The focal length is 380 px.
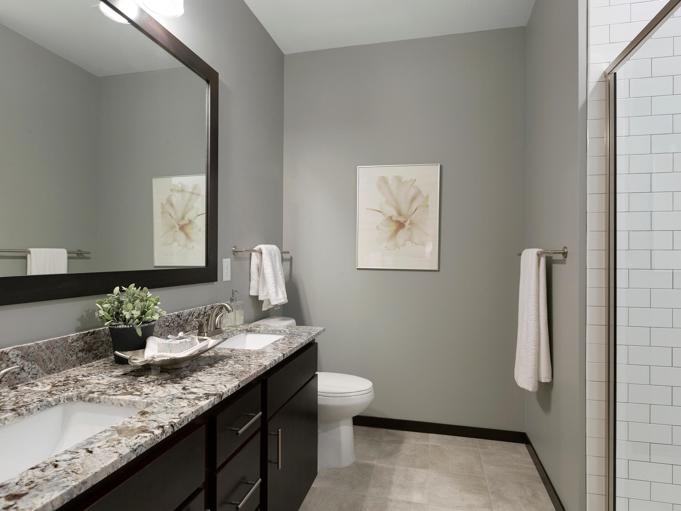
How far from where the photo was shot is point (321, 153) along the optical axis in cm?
271

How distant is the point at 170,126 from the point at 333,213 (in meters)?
1.29

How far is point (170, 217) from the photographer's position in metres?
1.60

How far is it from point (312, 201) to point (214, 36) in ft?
3.84

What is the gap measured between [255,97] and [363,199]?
0.92 metres

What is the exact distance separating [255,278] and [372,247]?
2.70 ft

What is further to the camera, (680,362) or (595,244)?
(595,244)

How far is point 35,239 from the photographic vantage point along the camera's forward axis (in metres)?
1.08

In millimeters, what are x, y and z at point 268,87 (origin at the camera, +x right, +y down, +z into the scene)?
(-469, -1087, 2507)

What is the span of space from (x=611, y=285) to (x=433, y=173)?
130 centimetres

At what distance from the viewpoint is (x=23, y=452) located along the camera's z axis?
0.83 metres

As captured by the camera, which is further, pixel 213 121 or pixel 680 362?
pixel 213 121

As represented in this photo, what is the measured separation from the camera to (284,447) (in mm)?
1463

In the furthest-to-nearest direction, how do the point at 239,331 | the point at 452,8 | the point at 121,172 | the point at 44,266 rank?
1. the point at 452,8
2. the point at 239,331
3. the point at 121,172
4. the point at 44,266

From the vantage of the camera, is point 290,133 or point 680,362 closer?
point 680,362

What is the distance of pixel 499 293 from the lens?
2.42 metres

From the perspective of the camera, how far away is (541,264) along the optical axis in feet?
6.23

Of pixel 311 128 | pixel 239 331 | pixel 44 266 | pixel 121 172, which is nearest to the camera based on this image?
pixel 44 266

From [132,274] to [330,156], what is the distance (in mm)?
1640

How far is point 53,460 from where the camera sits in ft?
2.16

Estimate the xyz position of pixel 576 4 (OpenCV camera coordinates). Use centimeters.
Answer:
(95, -101, 152)

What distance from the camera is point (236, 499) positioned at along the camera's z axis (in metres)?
1.12

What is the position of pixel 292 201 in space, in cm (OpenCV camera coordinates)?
(-34, -39, 277)
